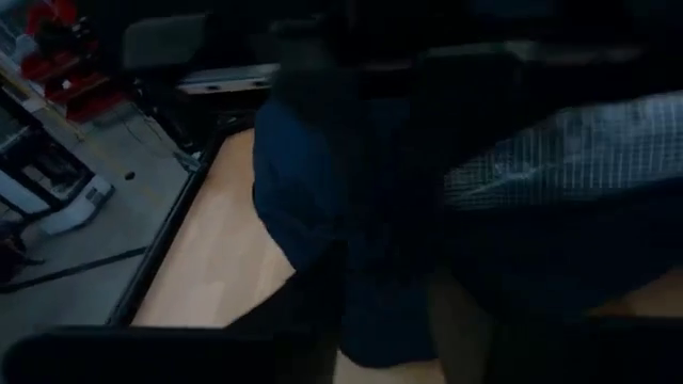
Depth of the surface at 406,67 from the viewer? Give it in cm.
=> That's 12.0 cm.
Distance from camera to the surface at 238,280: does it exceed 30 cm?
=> yes
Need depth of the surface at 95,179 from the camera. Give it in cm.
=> The camera is 312.0 cm from the surface at 95,179.
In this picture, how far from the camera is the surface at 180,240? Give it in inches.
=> It's 19.9 in away.
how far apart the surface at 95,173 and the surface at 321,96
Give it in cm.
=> ~380.0 cm
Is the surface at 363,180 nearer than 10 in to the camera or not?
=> yes
